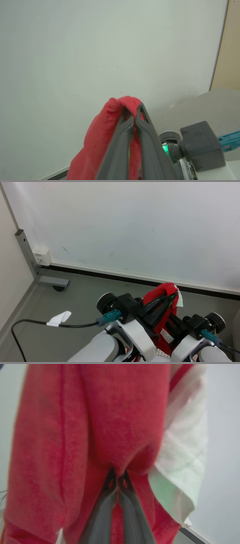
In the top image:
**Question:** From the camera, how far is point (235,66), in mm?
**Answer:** 1068

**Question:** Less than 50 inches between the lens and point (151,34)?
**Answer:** Yes.

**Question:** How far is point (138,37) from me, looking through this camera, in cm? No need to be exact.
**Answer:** 76

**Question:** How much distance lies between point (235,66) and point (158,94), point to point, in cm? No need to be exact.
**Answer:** 85

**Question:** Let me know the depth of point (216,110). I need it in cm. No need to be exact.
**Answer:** 64

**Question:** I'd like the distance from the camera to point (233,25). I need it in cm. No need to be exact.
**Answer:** 92

